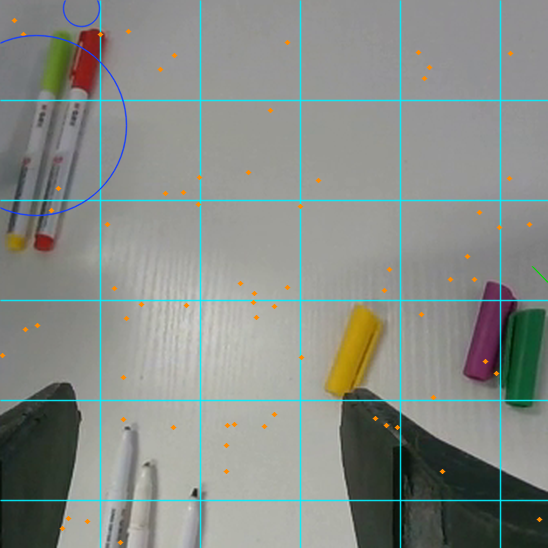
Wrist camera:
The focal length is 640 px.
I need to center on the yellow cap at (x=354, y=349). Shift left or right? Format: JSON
{"answer": "right"}

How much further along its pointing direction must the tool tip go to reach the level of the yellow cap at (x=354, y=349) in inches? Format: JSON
{"answer_in": 3.6}

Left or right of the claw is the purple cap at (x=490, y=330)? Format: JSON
{"answer": "right"}

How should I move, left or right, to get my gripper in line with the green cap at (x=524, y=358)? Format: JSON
{"answer": "right"}

